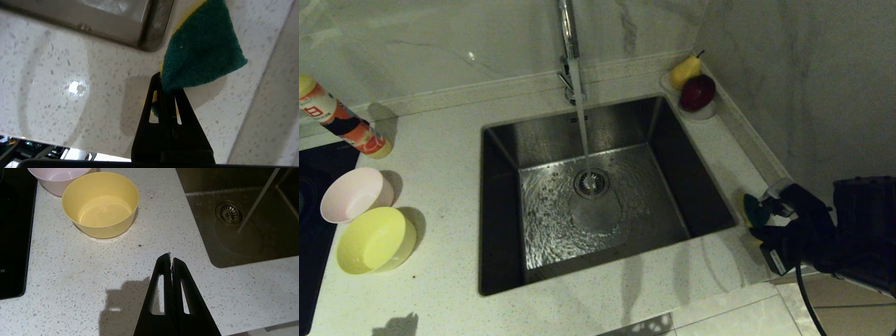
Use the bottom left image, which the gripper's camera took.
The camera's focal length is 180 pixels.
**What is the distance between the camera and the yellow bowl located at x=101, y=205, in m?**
around 0.338m

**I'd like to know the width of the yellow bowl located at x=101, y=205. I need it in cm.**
around 12.1cm

